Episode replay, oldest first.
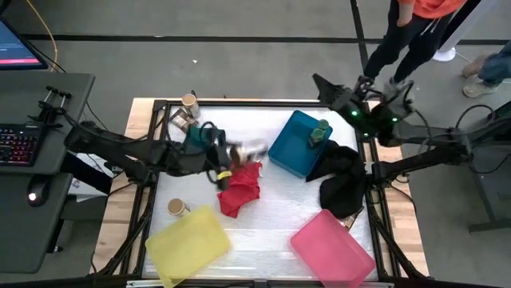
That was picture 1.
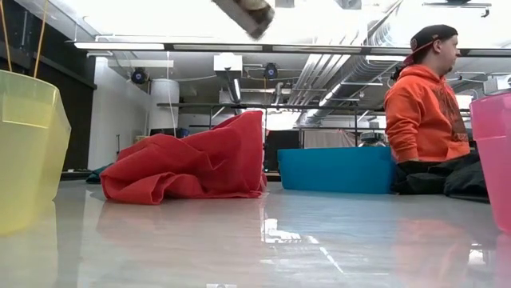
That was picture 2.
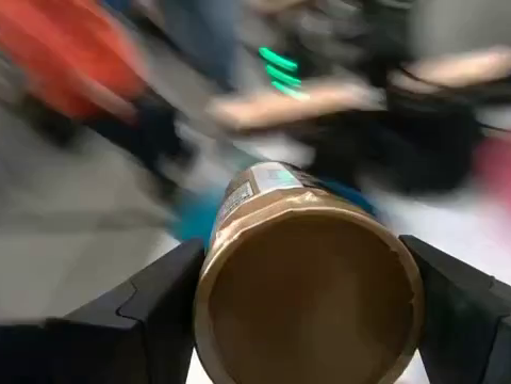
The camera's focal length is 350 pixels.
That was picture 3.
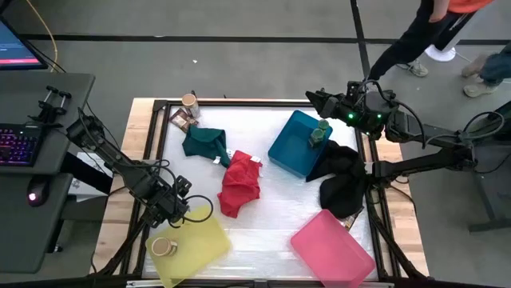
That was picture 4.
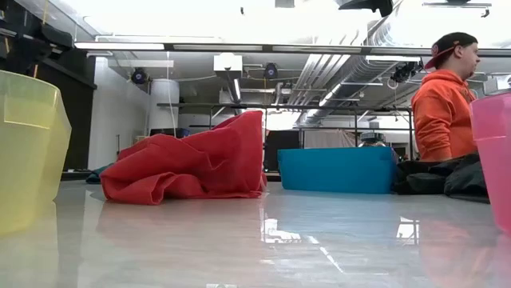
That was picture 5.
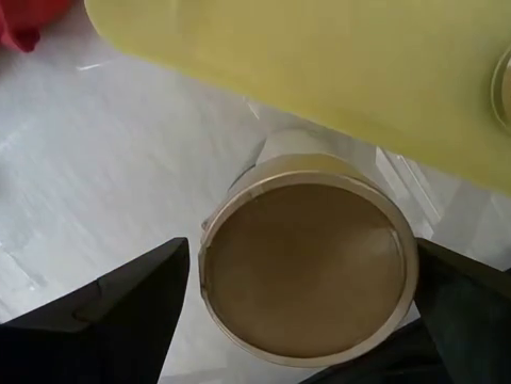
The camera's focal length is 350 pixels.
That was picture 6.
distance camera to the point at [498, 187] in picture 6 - 19.3 cm.
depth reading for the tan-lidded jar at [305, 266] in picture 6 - 9.4 cm.
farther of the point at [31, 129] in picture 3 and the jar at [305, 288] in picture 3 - The point at [31, 129] in picture 3.
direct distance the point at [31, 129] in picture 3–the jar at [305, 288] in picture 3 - 356.4 cm.
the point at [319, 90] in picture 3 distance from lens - 52.7 cm.
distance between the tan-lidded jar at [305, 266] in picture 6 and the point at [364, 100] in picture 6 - 12.5 cm.
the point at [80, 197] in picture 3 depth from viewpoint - 269.4 cm.
